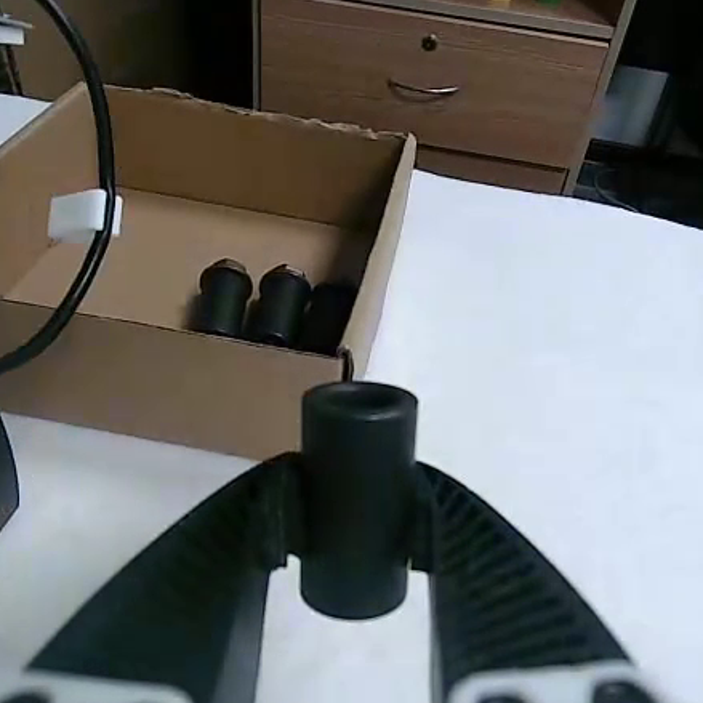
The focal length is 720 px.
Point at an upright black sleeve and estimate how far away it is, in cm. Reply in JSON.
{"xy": [357, 452], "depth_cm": 11.9}
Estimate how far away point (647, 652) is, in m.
0.213
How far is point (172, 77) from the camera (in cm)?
158.4
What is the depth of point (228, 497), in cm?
12.0
